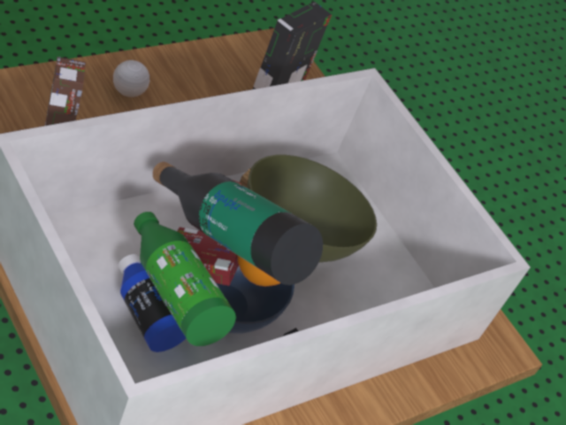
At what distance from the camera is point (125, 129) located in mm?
1459

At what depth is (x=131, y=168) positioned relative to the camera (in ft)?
5.03

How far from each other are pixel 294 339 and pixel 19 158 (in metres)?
0.42

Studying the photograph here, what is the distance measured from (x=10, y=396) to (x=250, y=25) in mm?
1567

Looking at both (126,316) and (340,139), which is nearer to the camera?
(126,316)

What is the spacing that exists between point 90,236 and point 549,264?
6.384 ft

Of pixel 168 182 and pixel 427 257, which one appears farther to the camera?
pixel 427 257

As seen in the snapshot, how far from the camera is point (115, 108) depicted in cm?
170.1

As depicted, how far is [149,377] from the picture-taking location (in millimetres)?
1393

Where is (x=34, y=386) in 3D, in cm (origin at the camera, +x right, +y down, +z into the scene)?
(-54.8, 38.3, 242.0)

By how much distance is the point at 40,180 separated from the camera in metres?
1.45

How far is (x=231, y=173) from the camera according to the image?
65.67 inches

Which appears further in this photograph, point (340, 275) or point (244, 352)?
point (340, 275)

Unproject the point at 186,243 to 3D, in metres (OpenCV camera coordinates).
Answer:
(-0.119, 0.038, 1.346)

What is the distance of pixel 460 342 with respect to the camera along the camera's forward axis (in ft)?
5.16

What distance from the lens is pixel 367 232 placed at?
155.1cm

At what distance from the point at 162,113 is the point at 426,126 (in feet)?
6.69
